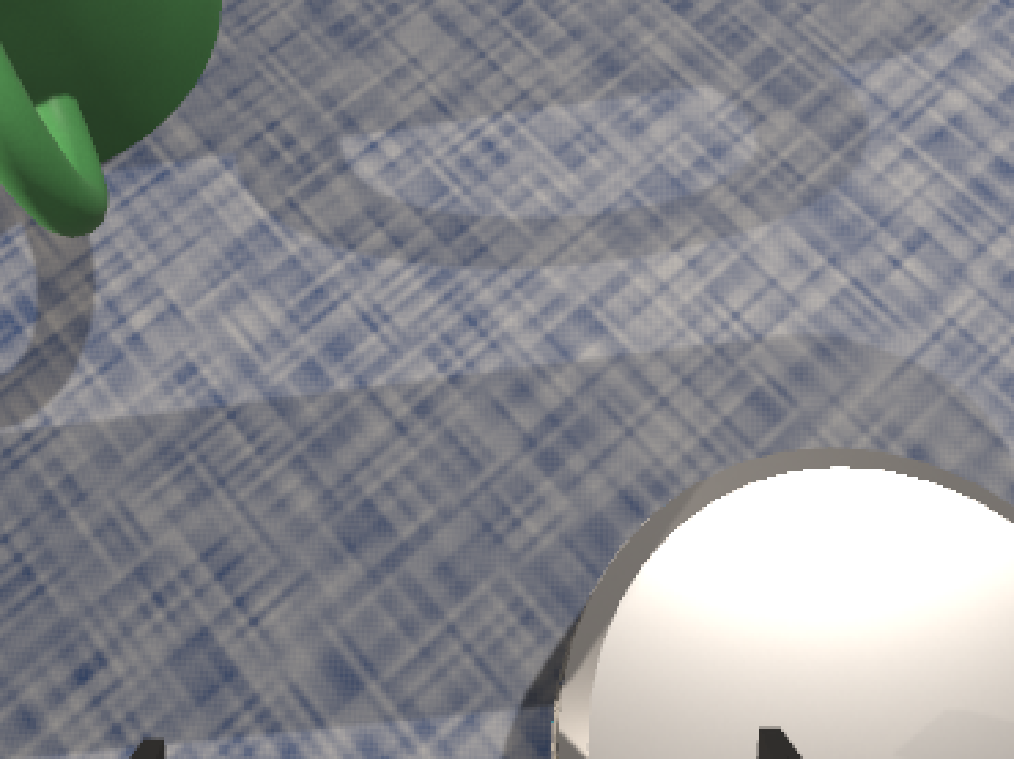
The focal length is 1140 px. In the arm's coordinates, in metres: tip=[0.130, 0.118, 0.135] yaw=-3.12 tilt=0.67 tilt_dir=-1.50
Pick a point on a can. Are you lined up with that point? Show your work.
Can: at (889, 700)
Spot straight below the gripper: (475, 752)
Offset right in the picture: about 0.058 m
Offset up in the picture: about 0.006 m
Picture right, in the arm's axes = (cos(yaw), sin(yaw)) = (cos(-3.12), sin(-3.12)) = (-1.000, -0.022)
Picture up, in the arm's axes = (-sin(yaw), cos(yaw)) = (0.022, -1.000)
Move = offset right * picture right + offset up * picture up = 0.058 * (-1.000, -0.022) + 0.006 * (0.022, -1.000) = (-0.058, -0.007) m
Target = tip + move = (0.130, 0.118) + (-0.058, -0.007) = (0.072, 0.111) m
Distance to move = sqrt((-0.058)^2 + (-0.007)^2) = 0.058 m
Lined up (within 0.02 m)? 0.058 >= 0.02, so no
